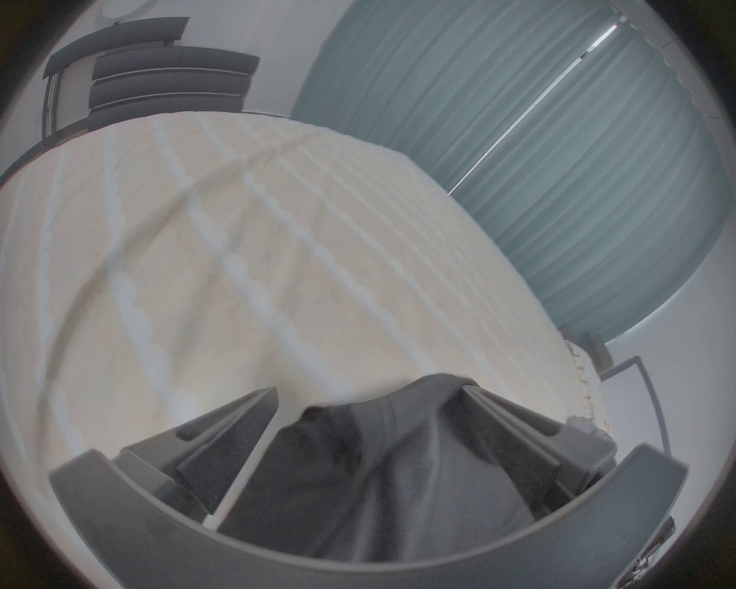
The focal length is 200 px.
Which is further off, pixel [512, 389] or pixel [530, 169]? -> pixel [530, 169]
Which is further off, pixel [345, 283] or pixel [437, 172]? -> pixel [437, 172]
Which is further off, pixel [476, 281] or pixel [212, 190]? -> pixel [476, 281]
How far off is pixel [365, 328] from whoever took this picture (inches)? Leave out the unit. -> 6.3
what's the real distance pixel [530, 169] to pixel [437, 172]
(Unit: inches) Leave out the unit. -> 22.7
